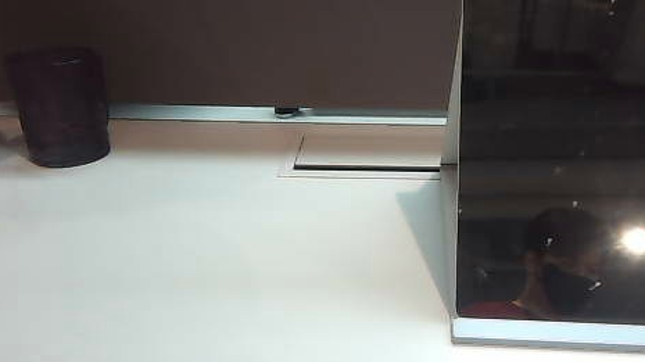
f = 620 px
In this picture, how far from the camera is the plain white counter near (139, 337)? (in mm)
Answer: around 376 mm
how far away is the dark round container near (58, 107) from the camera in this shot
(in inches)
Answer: around 22.9 in
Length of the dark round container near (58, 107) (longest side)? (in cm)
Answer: around 11.4 cm
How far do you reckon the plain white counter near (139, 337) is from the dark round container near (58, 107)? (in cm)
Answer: around 31.0 cm
